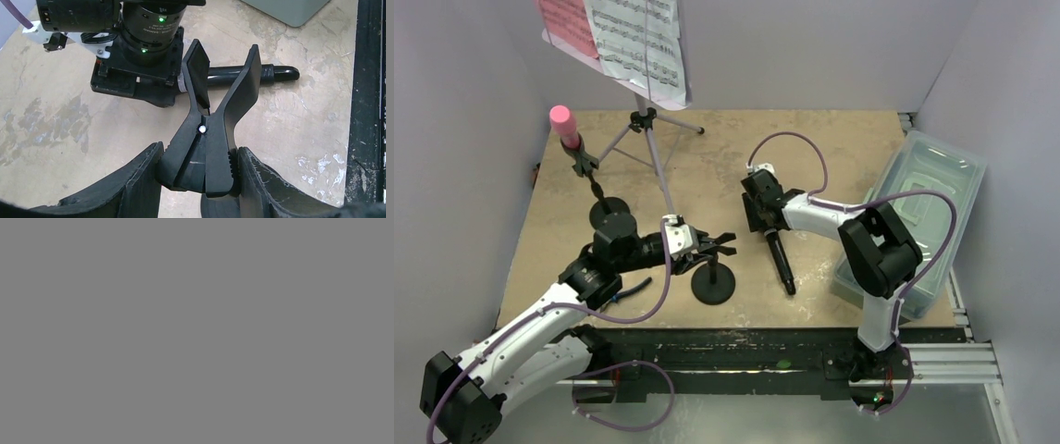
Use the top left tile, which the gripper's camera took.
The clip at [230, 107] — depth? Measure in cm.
13.5 cm, roughly.

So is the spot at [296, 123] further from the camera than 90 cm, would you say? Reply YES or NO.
NO

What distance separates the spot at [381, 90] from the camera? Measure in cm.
33.7 cm from the camera.

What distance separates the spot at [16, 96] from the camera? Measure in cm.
Somewhere near 51.6 cm.

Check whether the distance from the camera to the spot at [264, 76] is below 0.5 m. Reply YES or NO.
YES

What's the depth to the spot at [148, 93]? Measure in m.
Estimated at 0.331 m.

